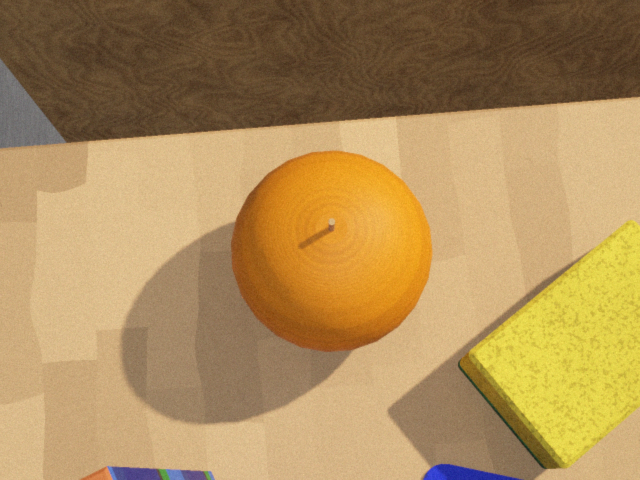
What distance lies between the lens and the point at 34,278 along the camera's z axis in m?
0.446

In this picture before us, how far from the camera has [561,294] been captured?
40.3cm

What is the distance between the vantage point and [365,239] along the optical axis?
0.372 m

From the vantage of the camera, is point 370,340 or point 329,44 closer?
point 370,340

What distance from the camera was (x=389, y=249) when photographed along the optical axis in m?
0.375

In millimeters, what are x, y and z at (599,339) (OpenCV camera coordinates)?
(113, 40, 399)

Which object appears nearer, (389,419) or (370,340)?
(370,340)

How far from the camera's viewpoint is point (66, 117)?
83.9 cm

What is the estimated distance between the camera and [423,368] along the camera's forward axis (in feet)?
1.427

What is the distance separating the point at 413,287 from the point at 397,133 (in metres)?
0.101

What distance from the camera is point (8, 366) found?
0.437m

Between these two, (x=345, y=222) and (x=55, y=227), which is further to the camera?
(x=55, y=227)

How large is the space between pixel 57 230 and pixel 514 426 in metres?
0.221

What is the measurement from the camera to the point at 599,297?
1.321 ft

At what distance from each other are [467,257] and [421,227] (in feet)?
0.209

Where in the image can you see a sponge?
(568, 355)

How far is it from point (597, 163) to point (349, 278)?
0.504 feet

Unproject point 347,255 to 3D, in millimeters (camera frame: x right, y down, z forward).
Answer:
(10, 6, 370)
